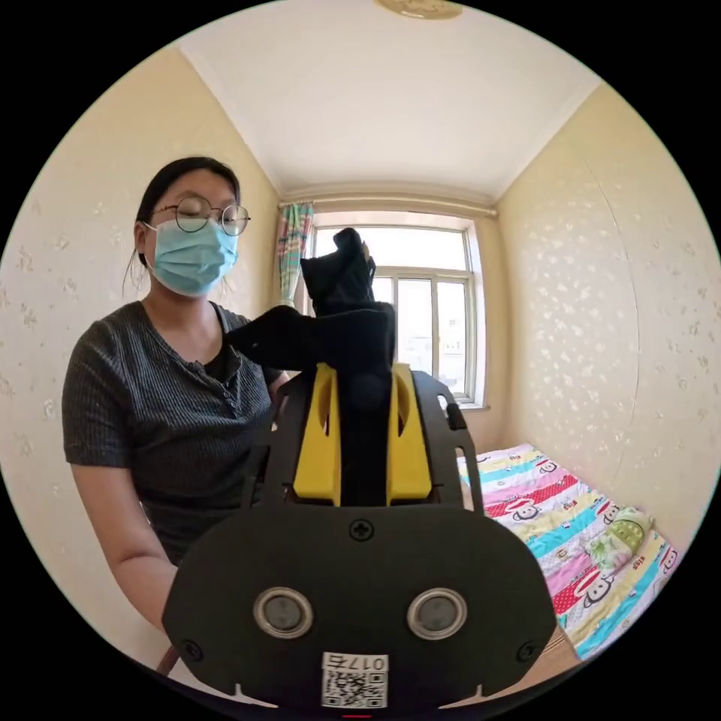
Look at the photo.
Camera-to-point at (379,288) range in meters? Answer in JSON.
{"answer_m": 2.12}
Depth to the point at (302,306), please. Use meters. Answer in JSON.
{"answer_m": 1.90}
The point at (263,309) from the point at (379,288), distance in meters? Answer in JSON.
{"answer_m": 1.18}
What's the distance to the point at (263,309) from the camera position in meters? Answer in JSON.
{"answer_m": 1.72}
